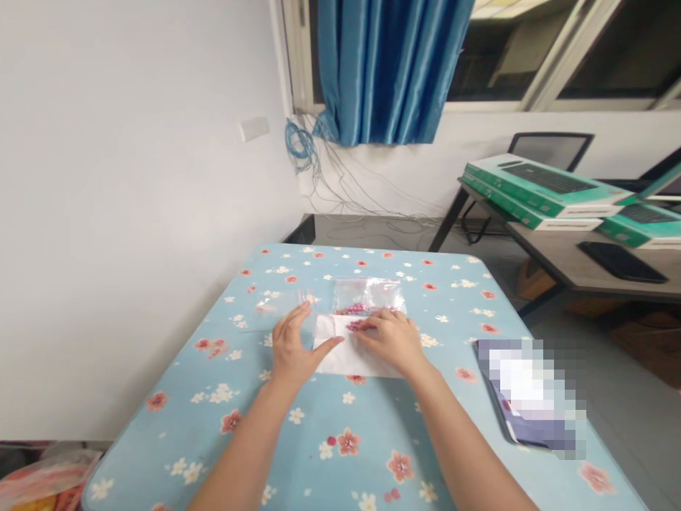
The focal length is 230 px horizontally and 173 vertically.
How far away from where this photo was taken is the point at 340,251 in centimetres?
62.6

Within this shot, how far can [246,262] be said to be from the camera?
1.906 ft

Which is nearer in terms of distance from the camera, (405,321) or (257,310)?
(405,321)

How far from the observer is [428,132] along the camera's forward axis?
5.104 feet

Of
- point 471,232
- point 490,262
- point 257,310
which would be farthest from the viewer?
point 471,232

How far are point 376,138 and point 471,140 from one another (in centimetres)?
68.1

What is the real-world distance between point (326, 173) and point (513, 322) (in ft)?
5.910

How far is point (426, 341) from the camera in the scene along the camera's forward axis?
1.332 ft

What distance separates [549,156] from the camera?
5.261 ft

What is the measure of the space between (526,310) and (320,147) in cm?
173.5

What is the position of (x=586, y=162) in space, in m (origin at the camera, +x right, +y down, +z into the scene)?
(1.521, -0.771, 1.544)

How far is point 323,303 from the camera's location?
1.526 ft

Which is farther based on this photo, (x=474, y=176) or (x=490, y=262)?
(x=490, y=262)

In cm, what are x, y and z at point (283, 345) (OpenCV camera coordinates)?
(-7.9, 16.3, 30.3)

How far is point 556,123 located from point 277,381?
7.601ft

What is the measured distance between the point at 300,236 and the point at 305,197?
0.834 meters

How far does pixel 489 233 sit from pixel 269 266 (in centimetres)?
168.7

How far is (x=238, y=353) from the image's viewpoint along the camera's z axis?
373 mm

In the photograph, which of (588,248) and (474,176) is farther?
(474,176)

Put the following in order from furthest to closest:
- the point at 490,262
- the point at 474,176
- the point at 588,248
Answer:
the point at 490,262 → the point at 474,176 → the point at 588,248

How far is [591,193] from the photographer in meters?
0.623

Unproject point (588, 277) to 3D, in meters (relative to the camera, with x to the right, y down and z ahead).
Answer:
(0.473, 0.058, 0.473)

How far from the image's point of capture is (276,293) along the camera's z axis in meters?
0.489
